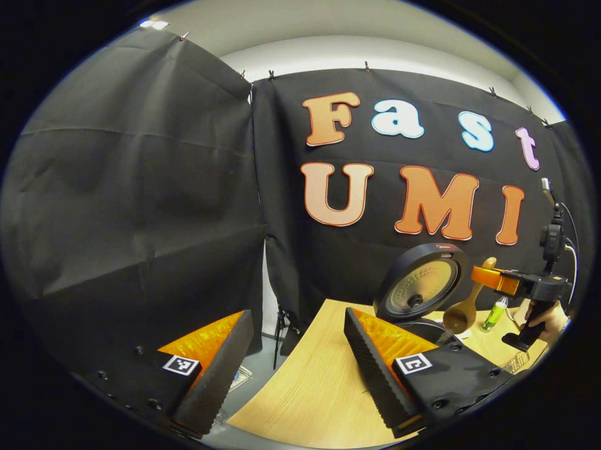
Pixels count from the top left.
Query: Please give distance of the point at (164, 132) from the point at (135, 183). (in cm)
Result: 21.4 centimetres
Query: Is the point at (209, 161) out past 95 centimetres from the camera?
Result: no
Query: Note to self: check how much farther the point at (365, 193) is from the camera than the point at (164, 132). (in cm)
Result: 37.2 centimetres
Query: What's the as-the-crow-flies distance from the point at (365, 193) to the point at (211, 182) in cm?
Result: 63.1 centimetres
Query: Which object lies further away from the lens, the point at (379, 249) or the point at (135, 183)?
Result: the point at (379, 249)
